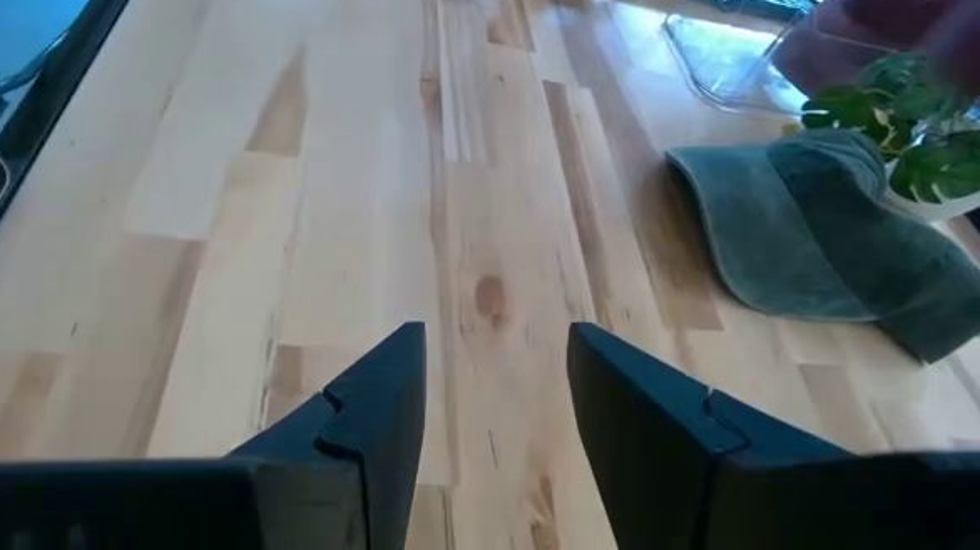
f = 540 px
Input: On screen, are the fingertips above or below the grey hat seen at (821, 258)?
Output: Below
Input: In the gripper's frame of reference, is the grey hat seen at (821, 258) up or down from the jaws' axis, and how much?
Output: Down: 7.2 cm
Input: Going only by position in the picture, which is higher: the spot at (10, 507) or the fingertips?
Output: The fingertips
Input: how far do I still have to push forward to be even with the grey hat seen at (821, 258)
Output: About 23.3 cm
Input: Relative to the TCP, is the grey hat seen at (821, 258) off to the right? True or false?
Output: True
